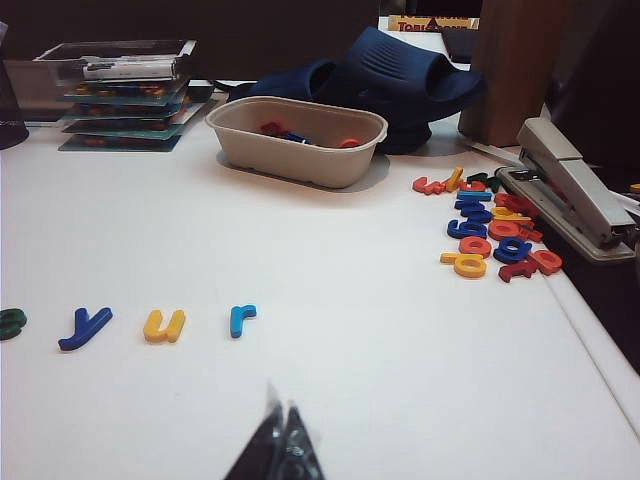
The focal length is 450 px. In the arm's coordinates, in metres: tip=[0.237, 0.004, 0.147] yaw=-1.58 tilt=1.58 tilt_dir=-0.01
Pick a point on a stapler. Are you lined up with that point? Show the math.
Stapler: at (570, 200)
Going straight down, the gripper lands: below the picture
Gap right in the picture: about 0.208 m
Gap up in the picture: about 0.284 m
Picture right, in the arm's axes = (cos(yaw), sin(yaw)) = (cos(-1.58), sin(-1.58)) = (-0.009, -1.000)
Picture up, in the arm's axes = (-sin(yaw), cos(yaw)) = (1.000, -0.009)
Move = gap right * picture right + gap up * picture up = 0.208 * (-0.009, -1.000) + 0.284 * (1.000, -0.009) = (0.282, -0.211) m
New position = tip + move = (0.237, 0.004) + (0.282, -0.211) = (0.519, -0.207) m
Distance to move = sqrt(0.282^2 + (-0.211)^2) = 0.352 m
Lined up (within 0.02 m)? 0.352 >= 0.02, so no
